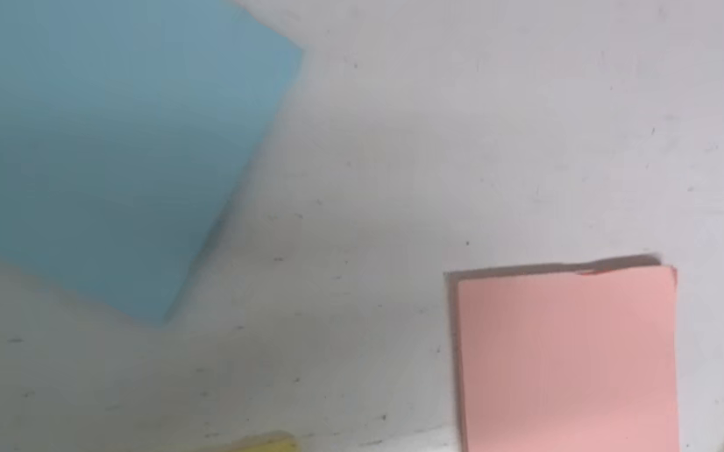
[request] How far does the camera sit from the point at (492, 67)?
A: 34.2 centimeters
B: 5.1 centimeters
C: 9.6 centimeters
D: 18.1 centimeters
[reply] D
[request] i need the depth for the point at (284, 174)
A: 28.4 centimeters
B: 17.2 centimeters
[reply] B
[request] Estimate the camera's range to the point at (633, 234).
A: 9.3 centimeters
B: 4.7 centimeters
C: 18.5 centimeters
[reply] C
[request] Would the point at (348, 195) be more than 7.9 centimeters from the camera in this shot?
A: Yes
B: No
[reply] A
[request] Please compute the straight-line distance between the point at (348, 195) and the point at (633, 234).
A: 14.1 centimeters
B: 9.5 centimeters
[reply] B
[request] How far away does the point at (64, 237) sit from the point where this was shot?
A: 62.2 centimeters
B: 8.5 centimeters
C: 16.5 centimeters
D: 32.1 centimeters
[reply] C
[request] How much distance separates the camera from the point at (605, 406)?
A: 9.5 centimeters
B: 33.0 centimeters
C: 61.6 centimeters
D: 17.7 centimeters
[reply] D
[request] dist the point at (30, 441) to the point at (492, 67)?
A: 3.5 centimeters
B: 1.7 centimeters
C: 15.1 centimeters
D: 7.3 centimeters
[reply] C
